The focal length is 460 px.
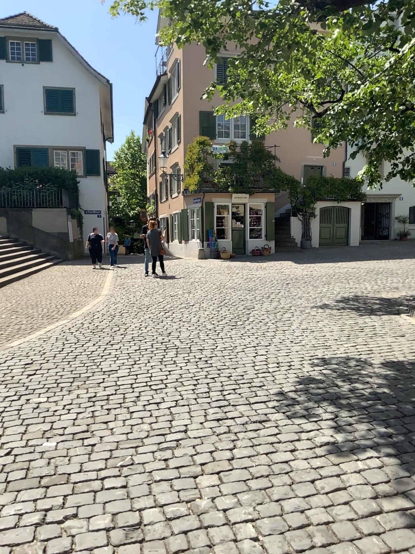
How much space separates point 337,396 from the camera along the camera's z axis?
13.3 feet

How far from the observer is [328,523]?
2.43 metres

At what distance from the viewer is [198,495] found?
2.69 metres

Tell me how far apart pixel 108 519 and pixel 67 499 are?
1.09 feet

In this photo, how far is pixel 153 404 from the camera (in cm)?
405

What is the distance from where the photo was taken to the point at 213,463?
3043mm

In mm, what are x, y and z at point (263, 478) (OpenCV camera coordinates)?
(344, 1260, 2859)

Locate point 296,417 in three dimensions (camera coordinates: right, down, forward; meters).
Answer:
(0.71, 1.15, 3.71)

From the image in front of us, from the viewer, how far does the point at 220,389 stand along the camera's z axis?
169 inches

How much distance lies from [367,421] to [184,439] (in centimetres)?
144

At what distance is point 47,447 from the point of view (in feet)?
10.8

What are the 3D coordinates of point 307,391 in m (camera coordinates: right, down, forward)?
(0.89, 1.05, 4.17)

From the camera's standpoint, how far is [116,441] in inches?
134

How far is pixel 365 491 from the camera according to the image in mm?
2715
